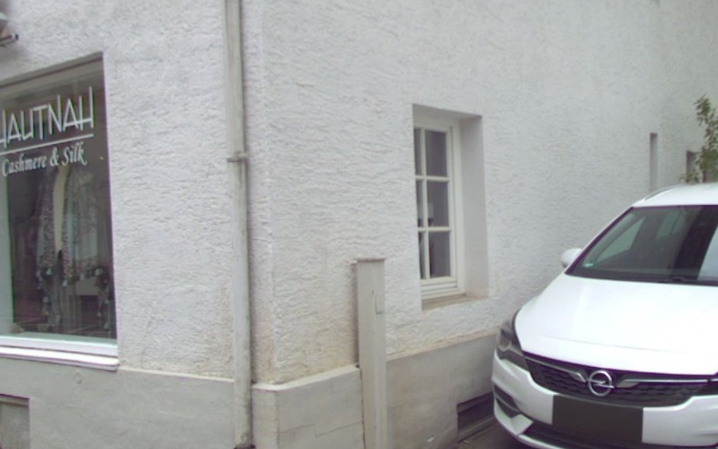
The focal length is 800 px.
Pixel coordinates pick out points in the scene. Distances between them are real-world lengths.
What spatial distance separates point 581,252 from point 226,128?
9.33 ft

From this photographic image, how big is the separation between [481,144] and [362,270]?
5.44 feet

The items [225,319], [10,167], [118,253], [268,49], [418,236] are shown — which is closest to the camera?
[268,49]

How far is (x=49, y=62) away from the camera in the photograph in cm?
466

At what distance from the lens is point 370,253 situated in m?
3.95

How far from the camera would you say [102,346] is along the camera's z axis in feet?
25.1

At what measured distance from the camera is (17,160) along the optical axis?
16.2ft

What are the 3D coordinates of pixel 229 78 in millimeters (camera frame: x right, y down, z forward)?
(-587, -640, 3600)

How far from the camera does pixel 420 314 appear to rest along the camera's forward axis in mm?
4484

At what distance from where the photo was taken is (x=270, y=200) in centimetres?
361

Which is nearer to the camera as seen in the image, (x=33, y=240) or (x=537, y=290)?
(x=537, y=290)

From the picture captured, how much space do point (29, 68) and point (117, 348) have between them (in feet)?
10.9

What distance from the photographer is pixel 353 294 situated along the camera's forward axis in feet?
13.2

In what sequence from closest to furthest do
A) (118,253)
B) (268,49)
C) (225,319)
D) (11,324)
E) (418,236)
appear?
(268,49), (118,253), (418,236), (11,324), (225,319)

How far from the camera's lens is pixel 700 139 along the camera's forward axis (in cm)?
912

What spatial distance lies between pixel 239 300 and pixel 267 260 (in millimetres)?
218

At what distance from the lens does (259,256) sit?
11.9ft

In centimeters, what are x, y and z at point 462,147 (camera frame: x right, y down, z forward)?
(69, -49, 529)

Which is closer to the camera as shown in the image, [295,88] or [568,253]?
[295,88]

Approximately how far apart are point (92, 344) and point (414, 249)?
441 cm

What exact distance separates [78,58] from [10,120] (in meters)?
0.79

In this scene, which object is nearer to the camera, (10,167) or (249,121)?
(249,121)

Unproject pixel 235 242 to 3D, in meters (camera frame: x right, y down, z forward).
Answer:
(-0.57, 0.08, 3.64)
